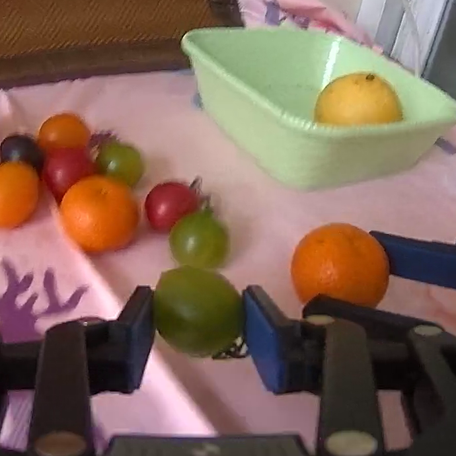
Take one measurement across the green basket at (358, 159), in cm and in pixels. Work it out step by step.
Physical size ≈ 19.5 cm
Opposite edges: (189, 32), (412, 167)
Apparent size = √((412 - 189)² + (167 - 32)²) = 261 px
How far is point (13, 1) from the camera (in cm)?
41.5
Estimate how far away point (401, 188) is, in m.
0.32
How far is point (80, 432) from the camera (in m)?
0.06
